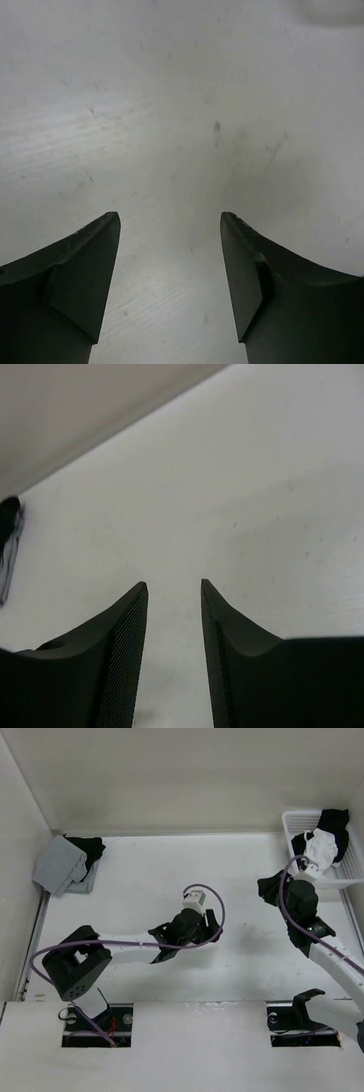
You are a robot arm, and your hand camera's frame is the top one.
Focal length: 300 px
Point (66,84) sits 8.2 inches from the camera.
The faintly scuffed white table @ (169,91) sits 10.0 inches from the camera.
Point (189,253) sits 9.8 inches from the camera.
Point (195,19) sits 10.9 inches from the camera.
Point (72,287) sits 3.4 inches from the camera.
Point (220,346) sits 10.2 inches from the camera.
